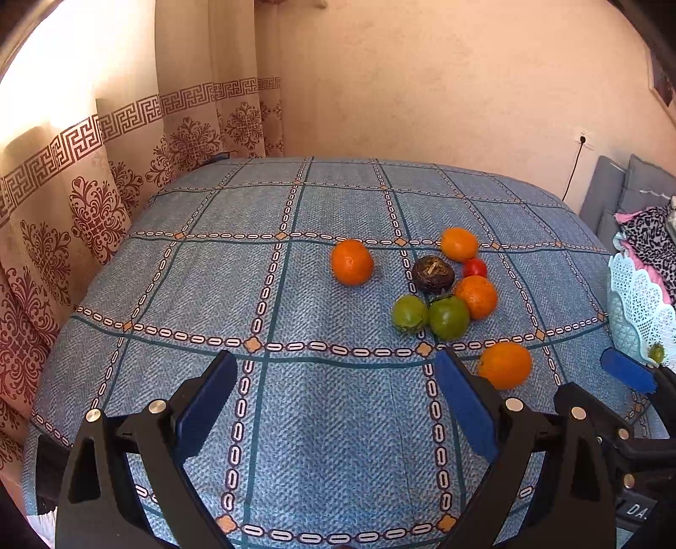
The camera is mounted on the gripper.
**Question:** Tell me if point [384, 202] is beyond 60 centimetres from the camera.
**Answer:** No

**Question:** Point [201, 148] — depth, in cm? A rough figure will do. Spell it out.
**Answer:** Forty-eight centimetres

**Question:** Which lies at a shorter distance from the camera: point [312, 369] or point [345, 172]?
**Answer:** Point [312, 369]

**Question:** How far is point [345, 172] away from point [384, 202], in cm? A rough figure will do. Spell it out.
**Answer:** Twelve centimetres

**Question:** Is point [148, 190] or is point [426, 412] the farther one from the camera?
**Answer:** Point [148, 190]

